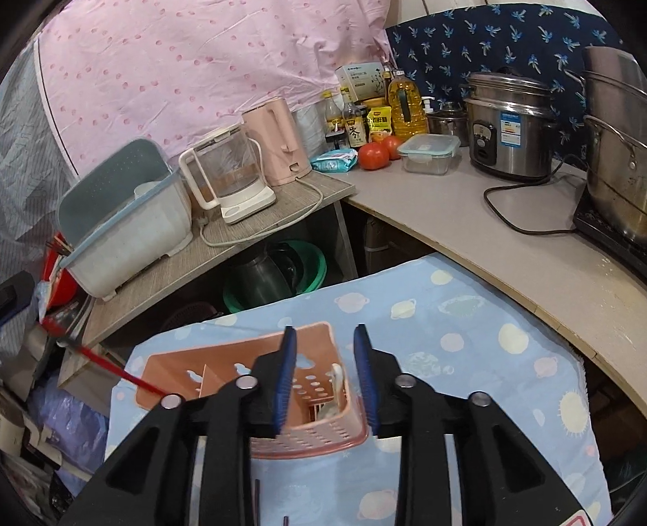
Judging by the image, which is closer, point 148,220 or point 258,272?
point 148,220

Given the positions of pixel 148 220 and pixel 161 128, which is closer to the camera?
pixel 148 220

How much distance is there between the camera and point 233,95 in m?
0.65

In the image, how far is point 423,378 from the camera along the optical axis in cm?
25.2

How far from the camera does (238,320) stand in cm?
41.1

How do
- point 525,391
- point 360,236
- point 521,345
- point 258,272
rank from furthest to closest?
1. point 360,236
2. point 258,272
3. point 521,345
4. point 525,391

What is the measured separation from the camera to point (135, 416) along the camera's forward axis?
0.932 ft

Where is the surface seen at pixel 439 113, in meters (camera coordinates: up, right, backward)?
(0.509, 0.389, -0.681)

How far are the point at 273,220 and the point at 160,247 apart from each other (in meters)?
0.29

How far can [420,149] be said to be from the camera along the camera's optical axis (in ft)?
1.80

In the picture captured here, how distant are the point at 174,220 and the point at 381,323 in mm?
502

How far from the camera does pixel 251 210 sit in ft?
1.90

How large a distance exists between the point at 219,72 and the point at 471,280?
87.3 cm

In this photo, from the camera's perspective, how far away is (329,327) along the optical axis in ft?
0.57

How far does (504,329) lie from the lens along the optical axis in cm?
26.4

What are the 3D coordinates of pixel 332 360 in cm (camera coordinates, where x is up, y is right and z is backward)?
(-7.9, 0.7, -19.4)

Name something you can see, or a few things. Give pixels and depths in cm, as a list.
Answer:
- pink perforated utensil basket (311,440): 18.9 cm
- white spoon (335,381): 18.1 cm
- blue patterned cloth (466,345): 26.6 cm

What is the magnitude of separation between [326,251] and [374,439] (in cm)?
64.7
